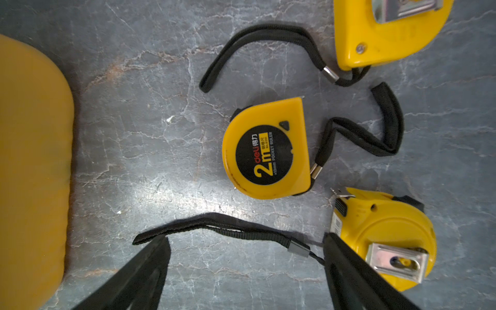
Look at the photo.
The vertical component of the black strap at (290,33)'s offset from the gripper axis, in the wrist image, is 10.1 cm up.
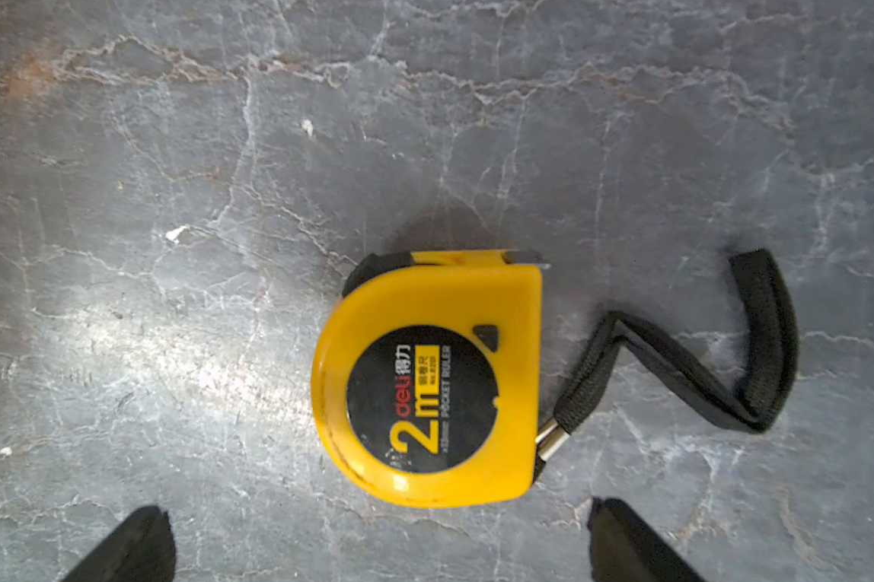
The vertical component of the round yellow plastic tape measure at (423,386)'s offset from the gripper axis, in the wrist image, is 1.0 cm up.
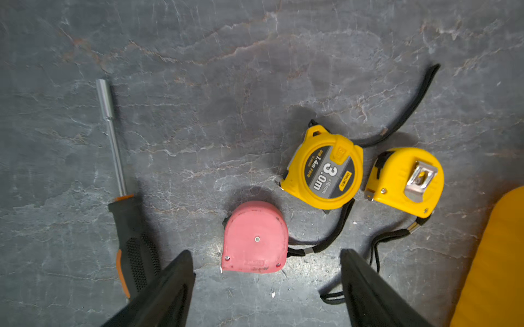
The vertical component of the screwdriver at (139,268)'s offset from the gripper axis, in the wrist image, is 5.8 cm down.
